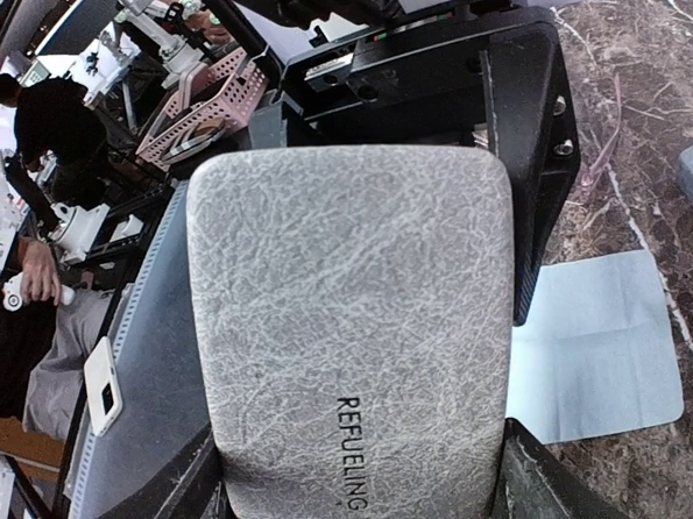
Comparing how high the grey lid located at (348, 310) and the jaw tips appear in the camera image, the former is higher.
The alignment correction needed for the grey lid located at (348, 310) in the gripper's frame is 3 mm to the left and 43 mm up.
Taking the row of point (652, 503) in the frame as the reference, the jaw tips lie above it.
